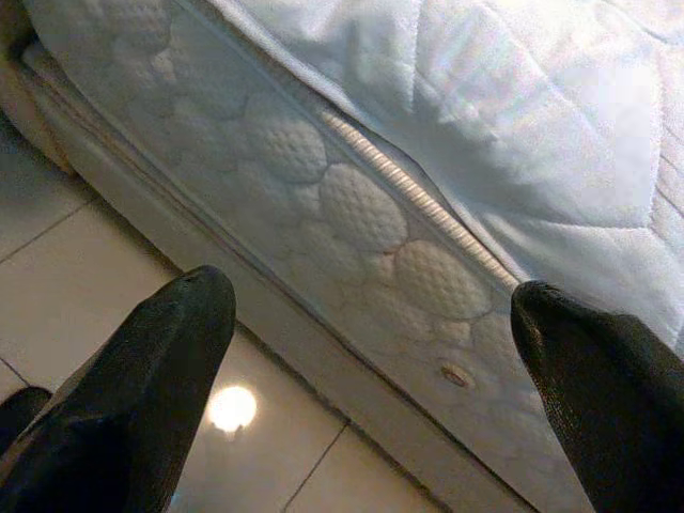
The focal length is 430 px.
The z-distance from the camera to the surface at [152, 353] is 66 mm.
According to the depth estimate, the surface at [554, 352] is 85 mm from the camera.
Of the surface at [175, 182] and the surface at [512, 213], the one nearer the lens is the surface at [512, 213].
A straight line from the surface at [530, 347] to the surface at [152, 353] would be 76 mm long.
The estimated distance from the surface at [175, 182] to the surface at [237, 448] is 411 mm.
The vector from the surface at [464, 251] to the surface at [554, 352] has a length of 186 mm.
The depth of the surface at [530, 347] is 95 mm.
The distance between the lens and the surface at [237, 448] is 650 mm.
